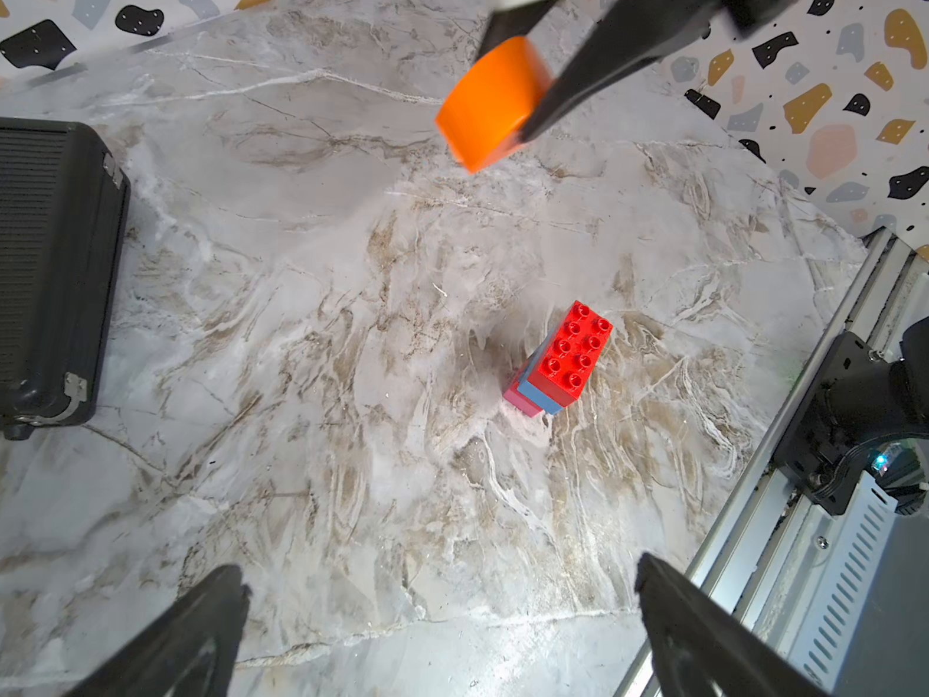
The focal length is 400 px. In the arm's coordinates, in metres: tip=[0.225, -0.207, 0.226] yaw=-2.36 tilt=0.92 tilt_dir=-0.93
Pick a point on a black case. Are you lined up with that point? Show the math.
Black case: pixel (5, 196)
Spot straight below the gripper: (387, 562)
Error right in the image: about -0.272 m
Error up in the image: about 0.210 m
Image right, in the arm's axes = (cos(yaw), sin(yaw)) = (cos(-2.36), sin(-2.36)) = (-0.710, -0.704)
Image up, in the arm's axes = (-sin(yaw), cos(yaw)) = (0.704, -0.710)
Move = error right * image right + error up * image up = -0.272 * (-0.710, -0.704) + 0.210 * (0.704, -0.710) = (0.341, 0.042) m
New position = tip + move = (0.225, -0.207) + (0.341, 0.042) = (0.566, -0.165) m
Distance to move = sqrt(0.341^2 + 0.042^2) = 0.344 m
Lined up (within 0.02 m)? 0.344 >= 0.02, so no
